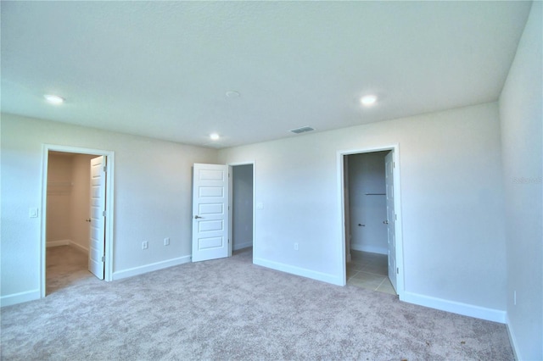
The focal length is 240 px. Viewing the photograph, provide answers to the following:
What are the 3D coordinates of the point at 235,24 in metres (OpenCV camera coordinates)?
(-0.22, -0.95, 1.45)

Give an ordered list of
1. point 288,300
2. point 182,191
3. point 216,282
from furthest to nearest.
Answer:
point 182,191, point 216,282, point 288,300

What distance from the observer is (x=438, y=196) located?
298 centimetres

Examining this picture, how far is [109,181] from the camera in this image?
400 centimetres

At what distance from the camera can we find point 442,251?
294 centimetres

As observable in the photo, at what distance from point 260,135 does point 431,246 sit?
304 cm

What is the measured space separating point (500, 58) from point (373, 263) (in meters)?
4.04

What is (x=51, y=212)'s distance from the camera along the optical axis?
6.51 meters

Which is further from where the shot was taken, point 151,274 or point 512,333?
point 151,274

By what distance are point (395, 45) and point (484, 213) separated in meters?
2.32

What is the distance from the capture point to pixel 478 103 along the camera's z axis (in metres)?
2.75

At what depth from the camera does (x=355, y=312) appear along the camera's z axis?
9.45 ft

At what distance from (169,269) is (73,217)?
411 centimetres

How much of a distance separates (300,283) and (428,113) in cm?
307

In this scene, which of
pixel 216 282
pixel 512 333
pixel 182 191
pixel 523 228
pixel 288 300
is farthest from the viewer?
pixel 182 191

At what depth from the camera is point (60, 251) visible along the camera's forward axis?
5941 mm

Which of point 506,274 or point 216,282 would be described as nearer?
point 506,274

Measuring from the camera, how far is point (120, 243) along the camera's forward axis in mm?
4078

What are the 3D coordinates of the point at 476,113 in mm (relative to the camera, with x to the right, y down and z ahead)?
(2404, -781, 2783)

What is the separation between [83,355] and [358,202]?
5.74 meters

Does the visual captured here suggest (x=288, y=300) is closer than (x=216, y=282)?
Yes

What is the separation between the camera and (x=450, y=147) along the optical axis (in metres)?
2.92

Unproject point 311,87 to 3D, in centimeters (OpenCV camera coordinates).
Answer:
(40, -92, 235)
